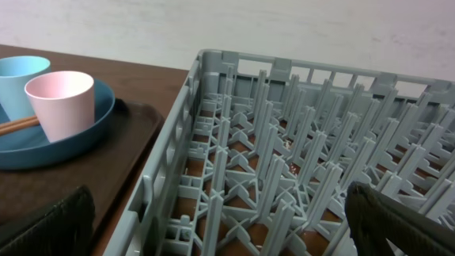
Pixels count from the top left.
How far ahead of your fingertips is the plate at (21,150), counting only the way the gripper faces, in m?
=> roughly 0.152 meters
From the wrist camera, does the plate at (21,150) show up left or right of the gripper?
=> left
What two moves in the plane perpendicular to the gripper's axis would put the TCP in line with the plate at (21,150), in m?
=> left 0.202 meters / down 0.075 meters
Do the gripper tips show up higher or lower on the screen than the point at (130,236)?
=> higher
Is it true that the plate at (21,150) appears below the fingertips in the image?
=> no
